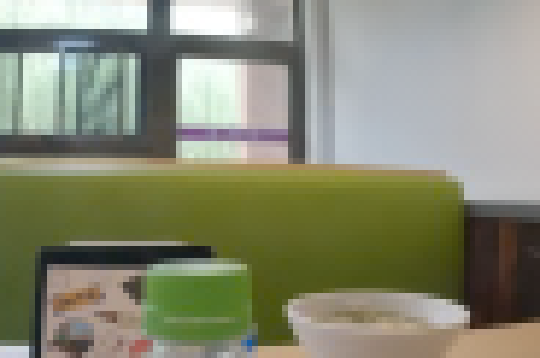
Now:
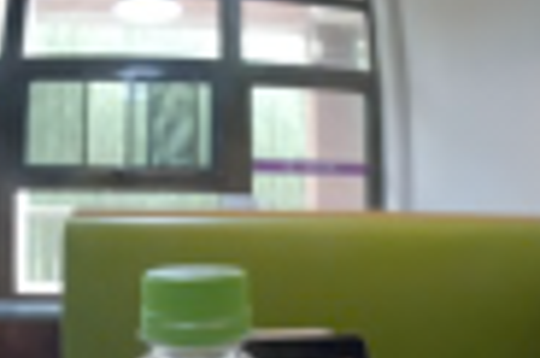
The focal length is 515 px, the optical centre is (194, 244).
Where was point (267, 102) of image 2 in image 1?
[193, 72]
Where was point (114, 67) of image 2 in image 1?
[48, 39]
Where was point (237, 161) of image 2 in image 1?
[162, 128]
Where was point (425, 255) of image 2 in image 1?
[318, 195]
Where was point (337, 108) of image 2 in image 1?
[262, 78]
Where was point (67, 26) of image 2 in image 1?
[8, 1]
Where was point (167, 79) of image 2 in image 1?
[97, 50]
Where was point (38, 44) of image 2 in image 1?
out of view
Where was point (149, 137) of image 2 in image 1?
[79, 106]
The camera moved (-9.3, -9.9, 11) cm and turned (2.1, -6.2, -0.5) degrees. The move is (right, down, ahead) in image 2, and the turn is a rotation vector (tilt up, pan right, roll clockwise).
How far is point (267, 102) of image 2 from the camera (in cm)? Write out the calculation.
Match in image 1: (193, 72)
Lens distortion: too large to triangulate
Depth ≈ 301.0 cm
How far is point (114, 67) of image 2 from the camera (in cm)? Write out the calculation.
Match in image 1: (48, 39)
Lens distortion: too large to triangulate
Depth ≈ 289.3 cm
